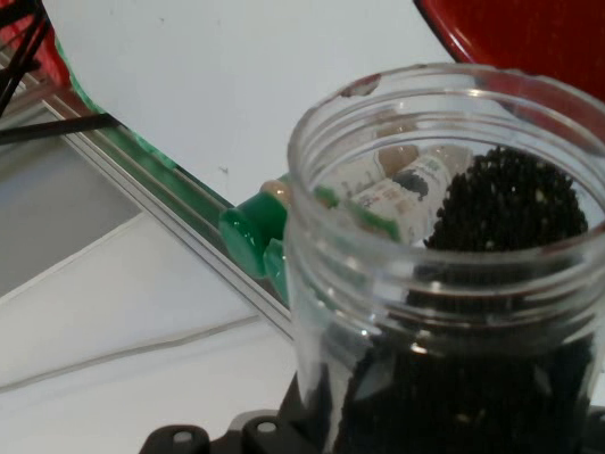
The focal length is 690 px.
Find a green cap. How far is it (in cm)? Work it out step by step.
Position in the image: (250, 224)
Edges: (235, 261), (266, 194)
Apparent size = sqrt((266 - 235)**2 + (261 - 194)**2) = 74 px
Physical size ~ 3.6 cm
Depth = focal length * physical size / apparent size = 690 * 3.6 / 74 = 33.6 cm
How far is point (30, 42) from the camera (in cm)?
85.0
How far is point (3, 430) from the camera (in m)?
0.736
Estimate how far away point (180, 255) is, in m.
0.871
